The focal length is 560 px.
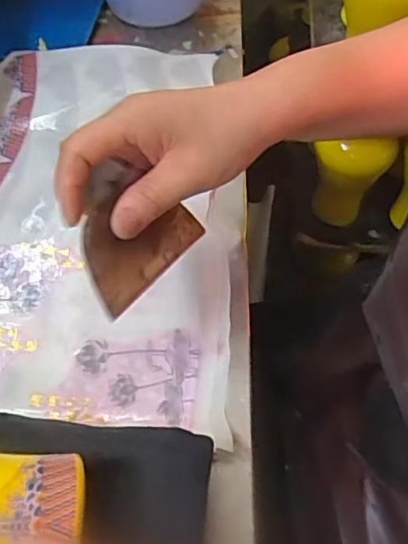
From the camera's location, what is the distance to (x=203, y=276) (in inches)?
16.82

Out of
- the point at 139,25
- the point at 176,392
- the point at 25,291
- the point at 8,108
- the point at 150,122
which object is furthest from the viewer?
the point at 139,25

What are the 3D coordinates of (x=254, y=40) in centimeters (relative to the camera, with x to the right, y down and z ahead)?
(11.2, -51.2, 120.6)

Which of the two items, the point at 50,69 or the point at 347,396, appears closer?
the point at 347,396

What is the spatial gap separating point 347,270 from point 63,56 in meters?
0.527

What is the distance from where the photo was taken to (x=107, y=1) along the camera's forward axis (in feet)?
1.930

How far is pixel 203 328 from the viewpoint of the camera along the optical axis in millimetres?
402

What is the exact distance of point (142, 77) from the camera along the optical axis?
0.535 meters

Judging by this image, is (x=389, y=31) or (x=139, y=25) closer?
(x=389, y=31)

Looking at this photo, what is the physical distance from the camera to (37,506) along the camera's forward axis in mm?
237

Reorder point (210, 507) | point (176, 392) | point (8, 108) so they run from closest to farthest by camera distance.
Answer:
point (210, 507) < point (176, 392) < point (8, 108)

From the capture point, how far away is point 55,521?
0.235m

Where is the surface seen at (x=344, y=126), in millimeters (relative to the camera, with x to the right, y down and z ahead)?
(94, -97, 366)

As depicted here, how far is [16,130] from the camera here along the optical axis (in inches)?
20.03

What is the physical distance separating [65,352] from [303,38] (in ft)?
3.574

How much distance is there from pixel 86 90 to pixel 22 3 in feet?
0.652

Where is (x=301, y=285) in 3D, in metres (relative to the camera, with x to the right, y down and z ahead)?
(0.162, 0.021, 0.933)

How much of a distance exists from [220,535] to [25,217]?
276mm

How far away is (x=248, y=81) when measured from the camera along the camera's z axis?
320 millimetres

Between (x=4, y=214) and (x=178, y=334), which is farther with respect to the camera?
(x=4, y=214)

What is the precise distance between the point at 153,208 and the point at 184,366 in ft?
0.407

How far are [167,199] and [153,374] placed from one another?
130 millimetres

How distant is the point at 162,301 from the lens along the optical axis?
0.411 metres
